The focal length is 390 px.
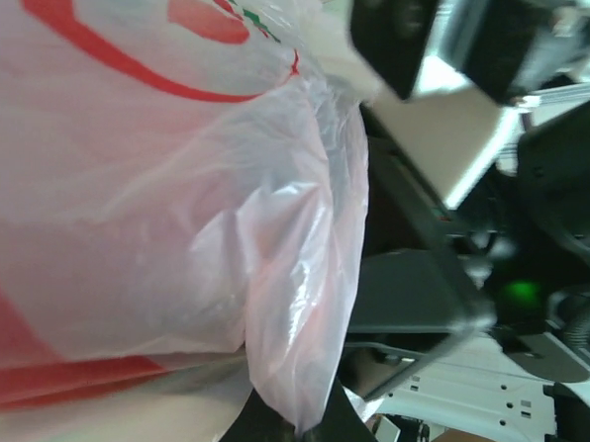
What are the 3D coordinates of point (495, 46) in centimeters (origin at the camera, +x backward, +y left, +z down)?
(-8.4, -4.4, -3.8)

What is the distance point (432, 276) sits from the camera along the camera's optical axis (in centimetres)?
9.2

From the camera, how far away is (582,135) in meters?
0.138

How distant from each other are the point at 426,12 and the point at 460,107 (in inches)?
1.22

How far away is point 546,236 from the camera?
0.162m

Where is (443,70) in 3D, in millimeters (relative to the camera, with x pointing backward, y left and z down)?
(-94, -37, -37)

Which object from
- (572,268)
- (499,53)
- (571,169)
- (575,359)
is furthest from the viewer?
(575,359)

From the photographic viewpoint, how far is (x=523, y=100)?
0.087 m

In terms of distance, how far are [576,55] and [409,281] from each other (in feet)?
0.204

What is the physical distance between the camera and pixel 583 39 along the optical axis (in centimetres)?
8.2

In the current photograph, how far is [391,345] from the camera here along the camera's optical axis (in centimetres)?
10.7

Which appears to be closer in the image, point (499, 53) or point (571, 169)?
point (499, 53)

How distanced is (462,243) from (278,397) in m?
0.068

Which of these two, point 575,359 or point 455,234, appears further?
point 575,359

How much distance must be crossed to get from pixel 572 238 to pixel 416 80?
0.104m

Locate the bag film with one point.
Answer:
(294,310)

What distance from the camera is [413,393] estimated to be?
0.449 meters

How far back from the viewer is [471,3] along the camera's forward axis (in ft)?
0.274
